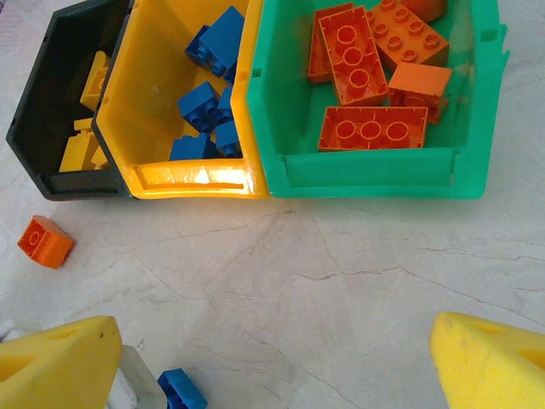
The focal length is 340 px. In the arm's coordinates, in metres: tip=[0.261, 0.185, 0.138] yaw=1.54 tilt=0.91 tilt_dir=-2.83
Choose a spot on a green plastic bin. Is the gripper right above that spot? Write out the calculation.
Green plastic bin: at (375, 175)
Going straight down, the gripper lands at: (355, 335)
Gap right in the picture ≈ 0.026 m
Gap up in the picture ≈ 0.083 m
Picture right, in the arm's axes = (cos(yaw), sin(yaw)) = (cos(1.54), sin(1.54)) = (0.031, 1.000)
Picture up, in the arm's axes = (-sin(yaw), cos(yaw)) = (-1.000, 0.031)
Move = gap right × picture right + gap up × picture up = 0.026 × (0.031, 1.000) + 0.083 × (-1.000, 0.031) = (-0.082, 0.029) m
Goal = tip + move = (0.261, 0.185) + (-0.082, 0.029) = (0.179, 0.214) m
Distance to move = √((-0.082)² + 0.029²) = 0.087 m
Lined up (within 0.02 m)? 0.087 ≥ 0.02, so no
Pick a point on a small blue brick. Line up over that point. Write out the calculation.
Small blue brick: at (181, 390)
Going straight down, the gripper lands at: (355, 335)
Gap right in the picture ≈ -0.108 m
Gap up in the picture ≈ -0.032 m
Picture right, in the arm's axes = (cos(yaw), sin(yaw)) = (cos(1.54), sin(1.54)) = (0.031, 1.000)
Picture up, in the arm's axes = (-sin(yaw), cos(yaw)) = (-1.000, 0.031)
Move = gap right × picture right + gap up × picture up = -0.108 × (0.031, 1.000) + (-0.032) × (-1.000, 0.031) = (0.029, -0.109) m
Goal = tip + move = (0.261, 0.185) + (0.029, -0.109) = (0.290, 0.076) m
Distance to move = √(0.029² + (-0.109)²) = 0.113 m
Already lined up (within 0.02 m)? 0.113 ≥ 0.02, so no
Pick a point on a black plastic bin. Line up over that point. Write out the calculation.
Black plastic bin: at (72, 183)
Going straight down, the gripper lands at: (355, 335)
Gap right in the picture ≈ -0.232 m
Gap up in the picture ≈ 0.130 m
Picture right, in the arm's axes = (cos(yaw), sin(yaw)) = (cos(1.54), sin(1.54)) = (0.031, 1.000)
Picture up, in the arm's axes = (-sin(yaw), cos(yaw)) = (-1.000, 0.031)
Move = gap right × picture right + gap up × picture up = -0.232 × (0.031, 1.000) + 0.130 × (-1.000, 0.031) = (-0.137, -0.228) m
Goal = tip + move = (0.261, 0.185) + (-0.137, -0.228) = (0.124, -0.043) m
Distance to move = √((-0.137)² + (-0.228)²) = 0.266 m
Already lined up (within 0.02 m)? 0.266 ≥ 0.02, so no
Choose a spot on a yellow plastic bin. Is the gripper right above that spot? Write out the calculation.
Yellow plastic bin: at (192, 177)
Going straight down, the gripper lands at: (355, 335)
Gap right in the picture ≈ -0.096 m
Gap up in the picture ≈ 0.105 m
Picture right, in the arm's axes = (cos(yaw), sin(yaw)) = (cos(1.54), sin(1.54)) = (0.031, 1.000)
Picture up, in the arm's axes = (-sin(yaw), cos(yaw)) = (-1.000, 0.031)
Move = gap right × picture right + gap up × picture up = -0.096 × (0.031, 1.000) + 0.105 × (-1.000, 0.031) = (-0.108, -0.093) m
Goal = tip + move = (0.261, 0.185) + (-0.108, -0.093) = (0.153, 0.092) m
Distance to move = √((-0.108)² + (-0.093)²) = 0.143 m
Lined up (within 0.02 m)? 0.143 ≥ 0.02, so no
